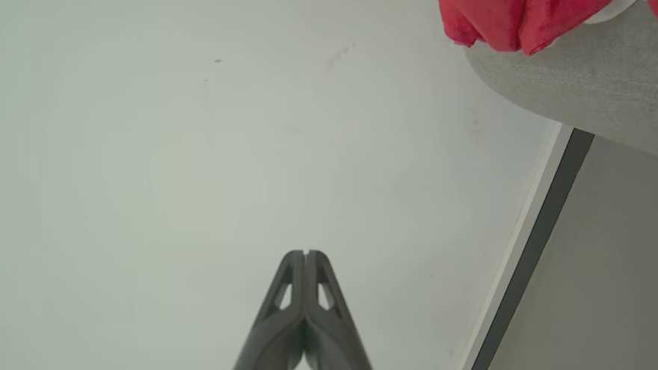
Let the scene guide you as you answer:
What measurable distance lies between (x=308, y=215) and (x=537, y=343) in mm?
509

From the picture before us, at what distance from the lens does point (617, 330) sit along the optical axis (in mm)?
526

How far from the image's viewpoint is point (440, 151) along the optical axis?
2.018ft

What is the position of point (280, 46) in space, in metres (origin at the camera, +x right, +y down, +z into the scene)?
(-0.070, -0.193, 0.534)

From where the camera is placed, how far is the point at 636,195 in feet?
1.776

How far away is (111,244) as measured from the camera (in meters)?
0.598

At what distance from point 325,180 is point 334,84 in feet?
0.488

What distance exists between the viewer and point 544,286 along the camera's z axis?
2.249 feet

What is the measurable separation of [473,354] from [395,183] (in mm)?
460

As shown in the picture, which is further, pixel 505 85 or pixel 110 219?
pixel 110 219

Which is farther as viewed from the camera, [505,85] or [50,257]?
[50,257]

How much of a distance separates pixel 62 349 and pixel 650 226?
1036 millimetres

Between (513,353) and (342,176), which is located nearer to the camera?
(342,176)

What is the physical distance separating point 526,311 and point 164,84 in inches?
30.51

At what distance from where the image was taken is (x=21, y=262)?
58.5 cm

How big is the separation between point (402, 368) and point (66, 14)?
868 millimetres

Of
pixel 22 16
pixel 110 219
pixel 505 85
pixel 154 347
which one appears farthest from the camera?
pixel 154 347

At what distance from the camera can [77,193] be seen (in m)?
0.562

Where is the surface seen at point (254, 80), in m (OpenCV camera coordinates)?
(-0.109, -0.151, 0.544)

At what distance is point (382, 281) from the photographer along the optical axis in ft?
2.253

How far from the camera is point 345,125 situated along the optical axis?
582mm

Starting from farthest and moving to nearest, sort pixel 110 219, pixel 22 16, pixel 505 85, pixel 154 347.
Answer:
pixel 154 347
pixel 110 219
pixel 22 16
pixel 505 85

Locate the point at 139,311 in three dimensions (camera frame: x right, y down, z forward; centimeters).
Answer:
(-36.5, 24.0, 64.6)
